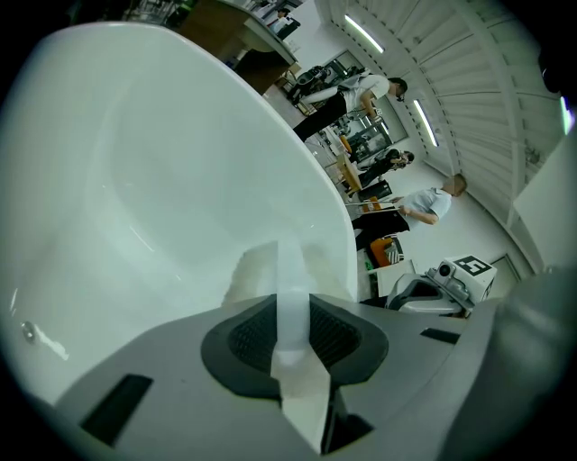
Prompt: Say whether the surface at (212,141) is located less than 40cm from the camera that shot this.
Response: Yes

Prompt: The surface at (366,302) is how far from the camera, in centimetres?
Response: 134.1cm

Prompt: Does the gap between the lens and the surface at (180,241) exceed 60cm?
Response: No

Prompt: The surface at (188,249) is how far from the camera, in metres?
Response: 0.301m

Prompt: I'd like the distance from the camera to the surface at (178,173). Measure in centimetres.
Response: 21.5cm

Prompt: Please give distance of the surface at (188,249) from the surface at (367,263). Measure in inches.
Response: 101.5in

